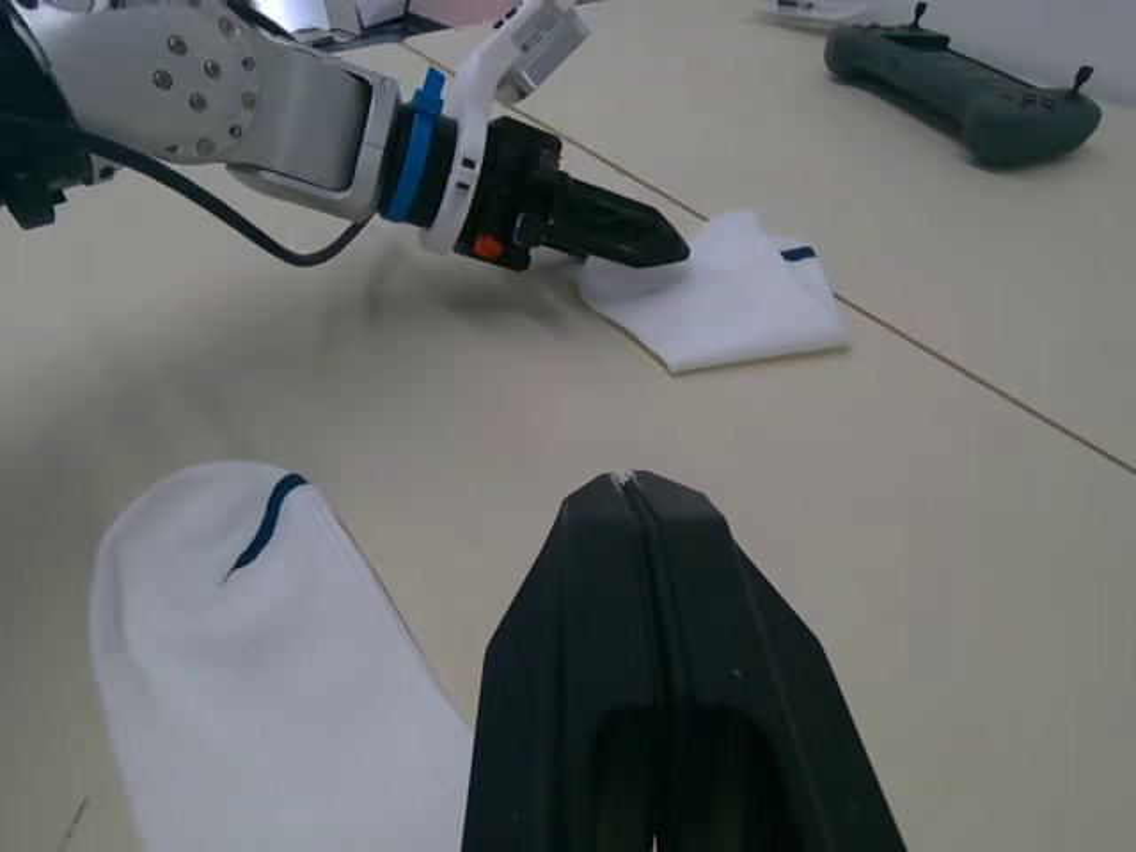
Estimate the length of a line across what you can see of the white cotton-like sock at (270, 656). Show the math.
Real size: about 9.9 cm
Edges: (93, 656), (421, 656)
Apparent size = 421 - 93 = 328 px
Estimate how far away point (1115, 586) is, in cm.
22.5
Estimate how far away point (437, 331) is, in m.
0.320
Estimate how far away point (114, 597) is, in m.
0.220
